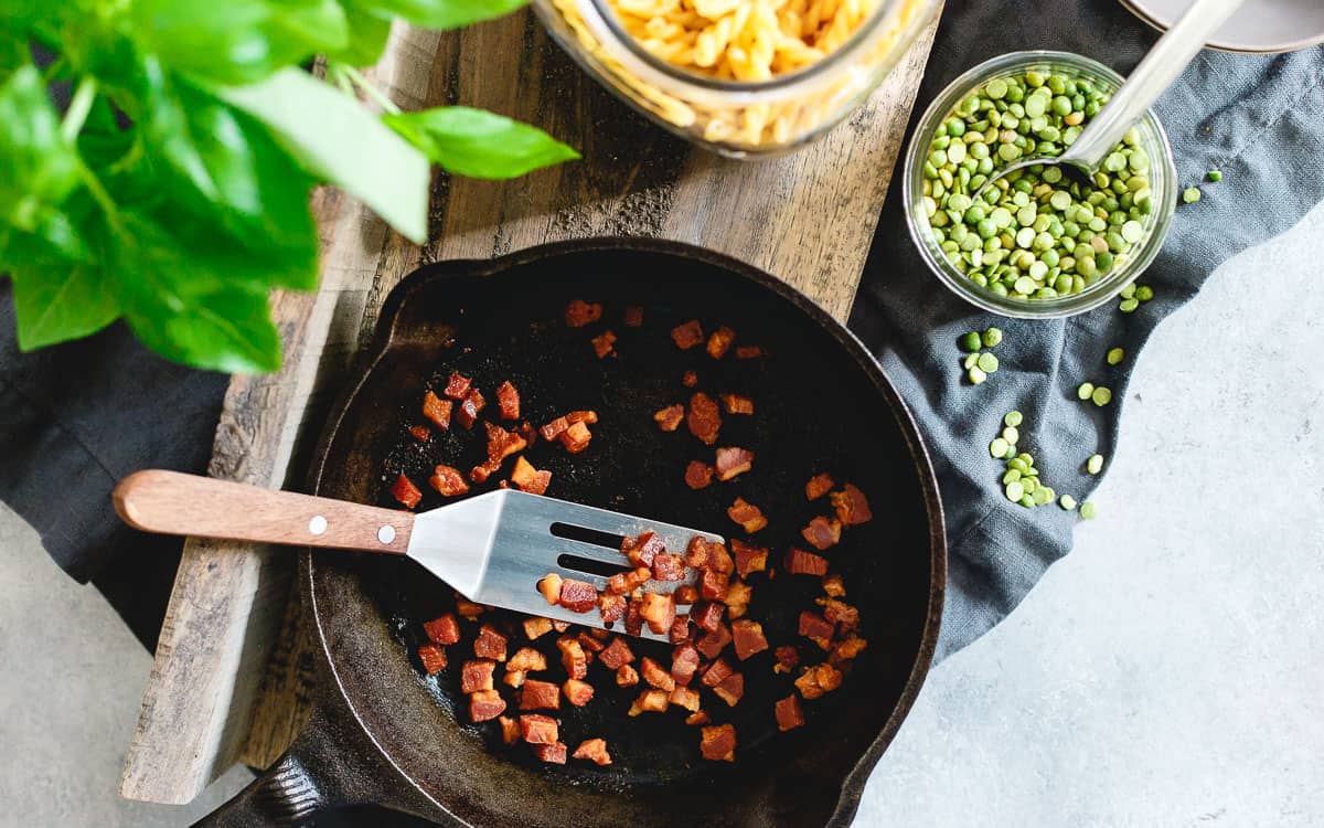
is the glass jar located at (1103, 283) further away than 30 cm from cam
Yes.
is the wooden cutting board located at (326, 329) further away than 30 cm from cam
Yes.
is the metal spatula located at (437, 539) further away than 30 cm from cam
Yes.
